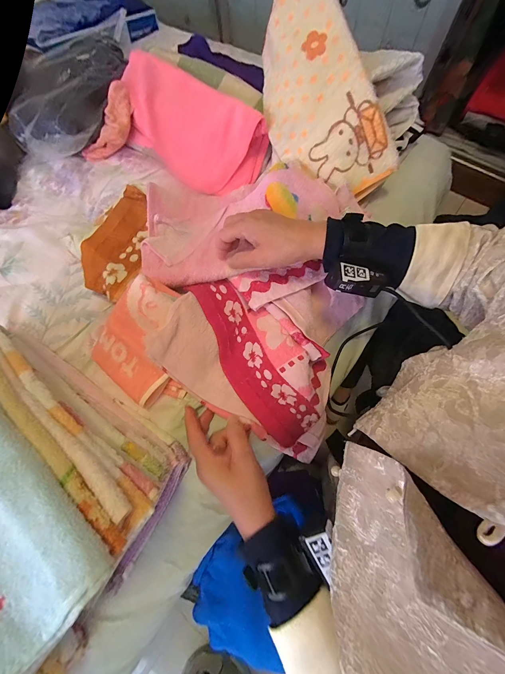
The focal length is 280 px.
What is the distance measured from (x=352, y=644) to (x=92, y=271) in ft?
1.545

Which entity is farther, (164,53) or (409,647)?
(164,53)

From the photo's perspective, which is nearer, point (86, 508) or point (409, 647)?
point (409, 647)

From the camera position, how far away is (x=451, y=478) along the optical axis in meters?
0.189

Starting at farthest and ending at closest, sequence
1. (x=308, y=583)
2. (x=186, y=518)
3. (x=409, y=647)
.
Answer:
(x=186, y=518) > (x=308, y=583) > (x=409, y=647)

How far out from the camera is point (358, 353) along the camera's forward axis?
505 millimetres

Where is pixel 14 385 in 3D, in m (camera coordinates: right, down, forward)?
(-0.227, 0.046, 0.264)

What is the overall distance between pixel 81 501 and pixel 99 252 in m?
0.308

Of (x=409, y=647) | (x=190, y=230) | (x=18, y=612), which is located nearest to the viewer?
(x=409, y=647)

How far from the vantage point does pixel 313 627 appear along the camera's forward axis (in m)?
0.261

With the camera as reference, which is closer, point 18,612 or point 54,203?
point 18,612

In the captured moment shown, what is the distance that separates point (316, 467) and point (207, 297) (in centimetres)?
60.4

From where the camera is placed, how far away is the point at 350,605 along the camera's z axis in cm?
20.7

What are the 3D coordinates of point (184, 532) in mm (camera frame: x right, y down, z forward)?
(-89, 253, 360)

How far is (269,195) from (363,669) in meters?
0.504

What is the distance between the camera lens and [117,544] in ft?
0.688

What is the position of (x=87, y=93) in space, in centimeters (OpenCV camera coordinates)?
(-30.6, -44.9, 51.2)

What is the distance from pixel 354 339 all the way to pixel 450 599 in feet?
1.292

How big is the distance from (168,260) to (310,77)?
13.25 inches

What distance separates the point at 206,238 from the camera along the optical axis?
46.2cm

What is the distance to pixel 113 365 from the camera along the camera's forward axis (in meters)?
0.379

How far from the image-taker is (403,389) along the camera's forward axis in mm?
281

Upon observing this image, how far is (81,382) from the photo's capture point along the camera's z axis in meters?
0.386
